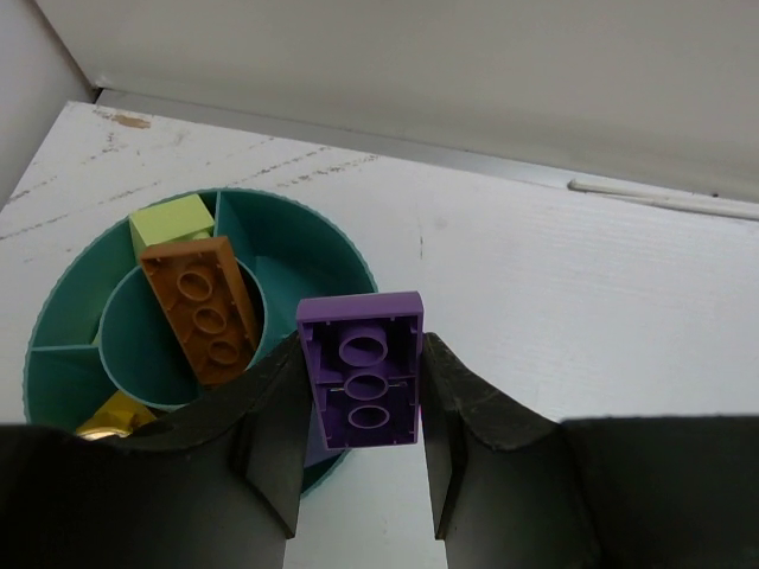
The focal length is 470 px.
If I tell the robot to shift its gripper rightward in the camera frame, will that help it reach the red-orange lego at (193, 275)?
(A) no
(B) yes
A
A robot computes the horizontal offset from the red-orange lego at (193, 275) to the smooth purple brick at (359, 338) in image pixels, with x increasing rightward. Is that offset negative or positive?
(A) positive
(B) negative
A
